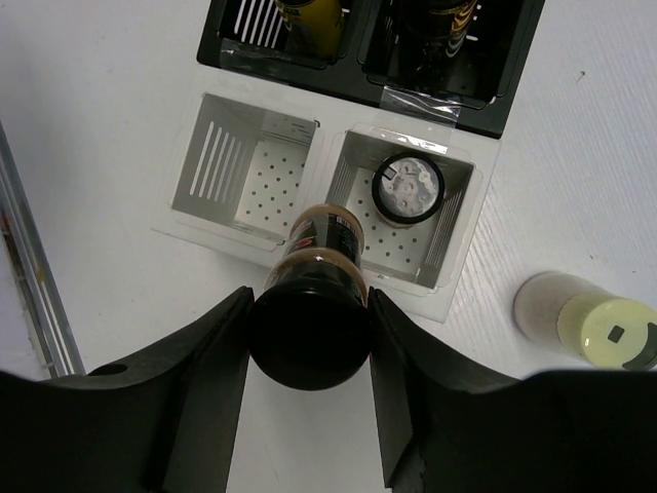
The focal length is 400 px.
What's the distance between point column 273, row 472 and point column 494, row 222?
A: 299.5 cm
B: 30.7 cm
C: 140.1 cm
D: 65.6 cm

B

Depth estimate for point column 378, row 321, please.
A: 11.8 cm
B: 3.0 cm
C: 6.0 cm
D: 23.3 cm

A

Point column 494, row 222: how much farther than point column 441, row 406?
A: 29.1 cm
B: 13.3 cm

A

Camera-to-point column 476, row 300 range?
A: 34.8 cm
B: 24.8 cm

A

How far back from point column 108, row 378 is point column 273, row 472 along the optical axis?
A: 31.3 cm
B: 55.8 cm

A

